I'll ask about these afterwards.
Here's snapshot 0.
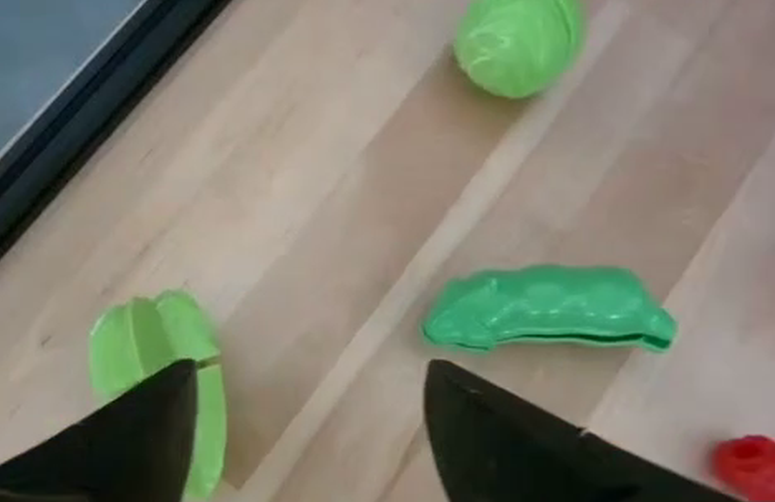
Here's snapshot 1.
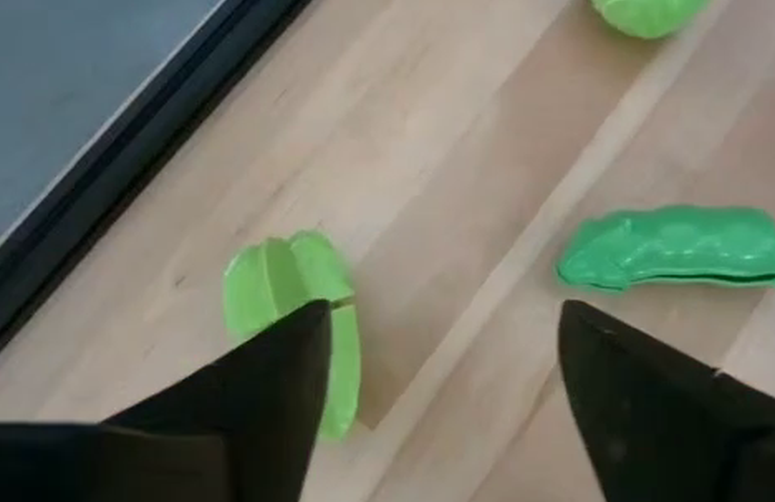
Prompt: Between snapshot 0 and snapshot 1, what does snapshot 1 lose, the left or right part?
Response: right

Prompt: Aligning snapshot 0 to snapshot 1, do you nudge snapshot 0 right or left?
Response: right

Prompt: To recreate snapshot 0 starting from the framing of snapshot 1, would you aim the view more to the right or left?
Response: right

